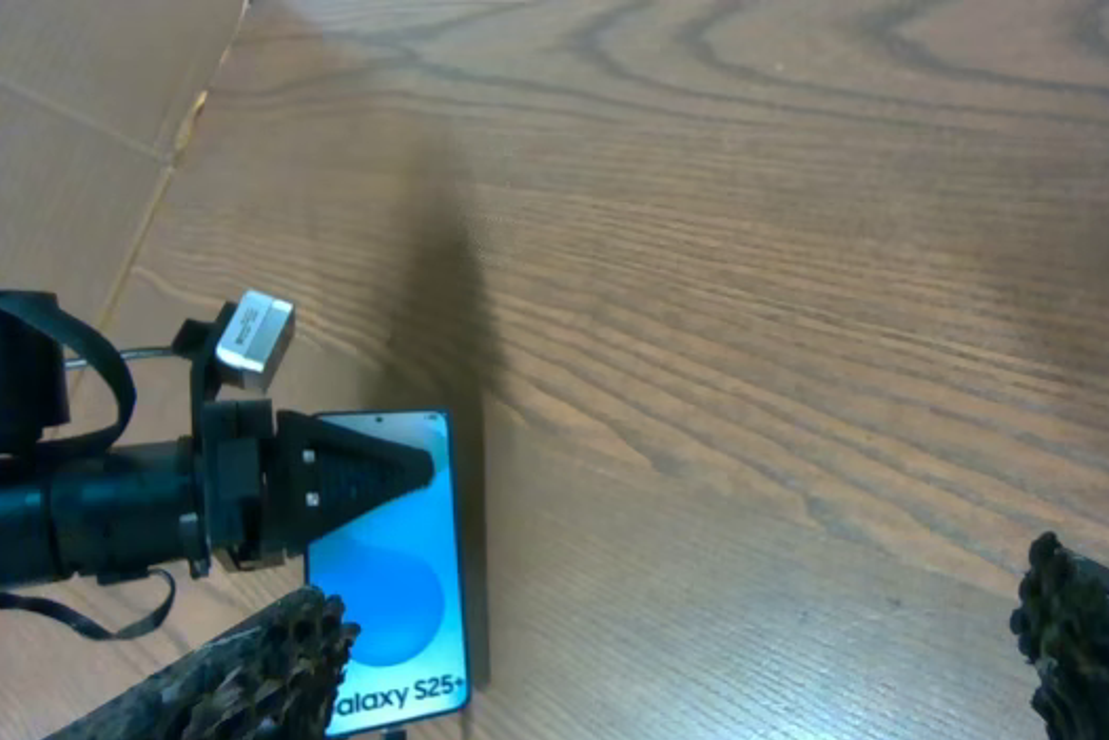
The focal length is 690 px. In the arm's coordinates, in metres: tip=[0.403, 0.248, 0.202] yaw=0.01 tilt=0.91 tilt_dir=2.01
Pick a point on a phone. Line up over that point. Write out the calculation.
Phone: at (380, 561)
Going straight down, the gripper lands at: (908, 637)
Offset right in the image ≈ -0.243 m
Offset up in the image ≈ 0.034 m
Image right, in the arm's axes = (cos(yaw), sin(yaw)) = (cos(0.01), sin(0.01)) = (1.000, 0.010)
Image up, in the arm's axes = (-sin(yaw), cos(yaw)) = (-0.010, 1.000)
Move = offset right * image right + offset up * image up = -0.243 * (1.000, 0.010) + 0.034 * (-0.010, 1.000) = (-0.243, 0.032) m
Goal = tip + move = (0.403, 0.248) + (-0.243, 0.032) = (0.160, 0.280) m
Length of the move = sqrt((-0.243)^2 + 0.032^2) = 0.245 m
Lined up already (within 0.02 m)? 0.245 >= 0.02, so no
